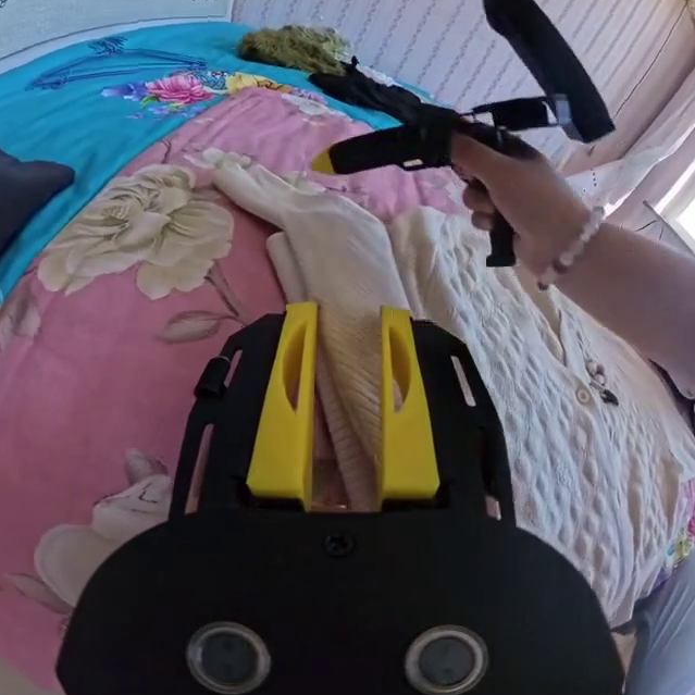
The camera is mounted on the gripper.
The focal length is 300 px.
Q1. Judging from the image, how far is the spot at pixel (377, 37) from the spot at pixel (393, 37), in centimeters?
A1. approx 9.3 centimeters

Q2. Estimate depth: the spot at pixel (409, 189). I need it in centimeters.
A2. It's roughly 46.1 centimeters from the lens.

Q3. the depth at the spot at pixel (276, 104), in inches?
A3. The camera is 18.8 inches from the spot at pixel (276, 104).

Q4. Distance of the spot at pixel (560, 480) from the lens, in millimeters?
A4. About 246 millimeters from the camera.

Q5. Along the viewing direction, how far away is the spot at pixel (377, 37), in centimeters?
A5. I'd say 118.4 centimeters.

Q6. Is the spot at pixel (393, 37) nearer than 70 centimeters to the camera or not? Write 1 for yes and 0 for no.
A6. 0

